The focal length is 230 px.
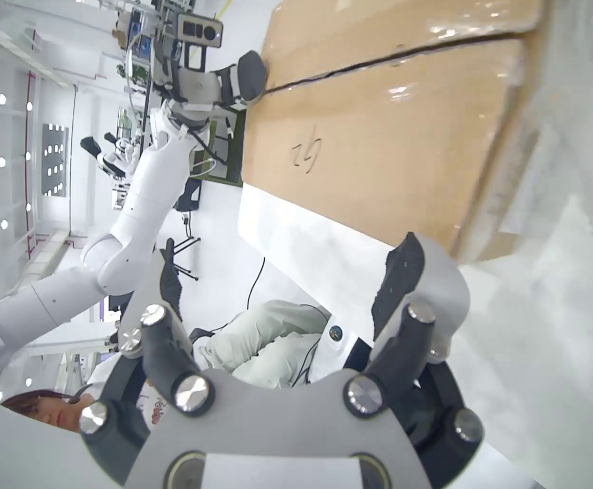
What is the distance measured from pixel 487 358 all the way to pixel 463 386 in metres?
0.047

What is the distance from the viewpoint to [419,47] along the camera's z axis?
5.17 inches

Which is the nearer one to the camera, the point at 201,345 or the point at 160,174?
the point at 160,174

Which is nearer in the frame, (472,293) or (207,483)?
(207,483)

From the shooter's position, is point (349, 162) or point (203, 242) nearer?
point (349, 162)

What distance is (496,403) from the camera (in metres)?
0.236

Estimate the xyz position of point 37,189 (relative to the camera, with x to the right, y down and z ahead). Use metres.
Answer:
(-6.166, -1.297, 4.746)

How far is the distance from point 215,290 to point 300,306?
6.638 feet

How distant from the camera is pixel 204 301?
298.1 cm

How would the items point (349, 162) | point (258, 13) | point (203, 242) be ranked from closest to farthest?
point (349, 162), point (258, 13), point (203, 242)

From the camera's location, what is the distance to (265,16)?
2.008 meters

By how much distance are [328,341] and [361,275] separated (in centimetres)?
45.4

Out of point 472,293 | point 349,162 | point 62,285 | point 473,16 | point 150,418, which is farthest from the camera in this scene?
point 150,418

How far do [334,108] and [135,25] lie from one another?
262.74 inches

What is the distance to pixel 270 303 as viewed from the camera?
0.920 metres

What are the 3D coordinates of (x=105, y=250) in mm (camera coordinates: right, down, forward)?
(-377, 13, 420)

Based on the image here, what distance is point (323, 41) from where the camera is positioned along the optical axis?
0.203 metres

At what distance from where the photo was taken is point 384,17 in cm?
14.9

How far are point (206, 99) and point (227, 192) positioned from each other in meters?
2.476

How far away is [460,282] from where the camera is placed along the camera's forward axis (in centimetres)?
8.0

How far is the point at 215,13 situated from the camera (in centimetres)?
319.2

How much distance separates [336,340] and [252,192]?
1.739 feet

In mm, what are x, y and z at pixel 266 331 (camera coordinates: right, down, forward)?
(-122, 337, 876)
